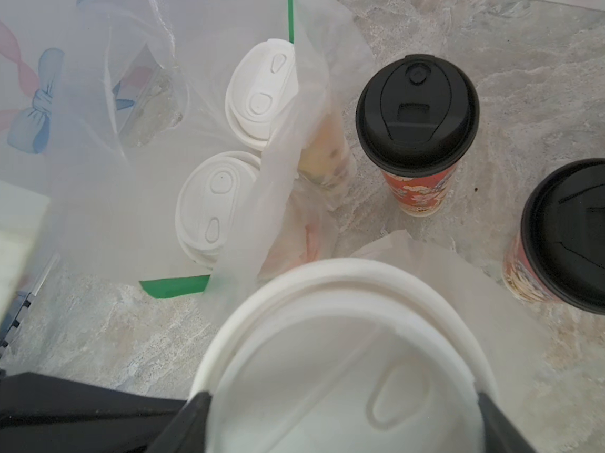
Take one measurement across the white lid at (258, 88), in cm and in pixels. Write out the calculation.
Actual span: about 5.3 cm
Opposite edges: (233, 72), (286, 105)
Apparent span = sqrt((286 - 233)^2 + (105 - 72)^2) = 62 px
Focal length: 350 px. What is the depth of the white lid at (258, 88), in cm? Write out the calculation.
Depth = focal length * actual span / apparent span = 350 * 5.3 / 62 = 29.9 cm
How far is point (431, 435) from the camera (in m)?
0.085
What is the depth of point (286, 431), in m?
0.087
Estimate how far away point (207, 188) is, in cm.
27.3
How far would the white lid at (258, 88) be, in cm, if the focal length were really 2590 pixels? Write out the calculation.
Depth = focal length * actual span / apparent span = 2590 * 5.3 / 62 = 221.4 cm
